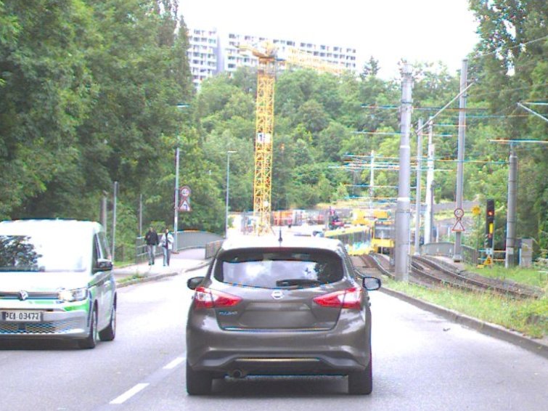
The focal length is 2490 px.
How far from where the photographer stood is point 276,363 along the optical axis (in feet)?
73.7

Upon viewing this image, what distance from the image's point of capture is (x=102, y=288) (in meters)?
35.0

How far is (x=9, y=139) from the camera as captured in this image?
178 ft

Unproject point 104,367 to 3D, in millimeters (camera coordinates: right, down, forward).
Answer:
(-1953, 1868, 28942)

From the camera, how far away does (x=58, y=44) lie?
53.8 metres

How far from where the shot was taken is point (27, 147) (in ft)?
179

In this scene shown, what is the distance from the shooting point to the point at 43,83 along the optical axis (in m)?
52.8

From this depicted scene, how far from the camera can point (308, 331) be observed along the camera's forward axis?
73.2 feet

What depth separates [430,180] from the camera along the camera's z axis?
74553mm

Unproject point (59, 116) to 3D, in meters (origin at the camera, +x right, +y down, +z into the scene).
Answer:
(-4.73, -1.95, 55.37)

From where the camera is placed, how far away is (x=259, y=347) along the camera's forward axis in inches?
884

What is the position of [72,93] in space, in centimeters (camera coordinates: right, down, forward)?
(-420, -232, 5233)
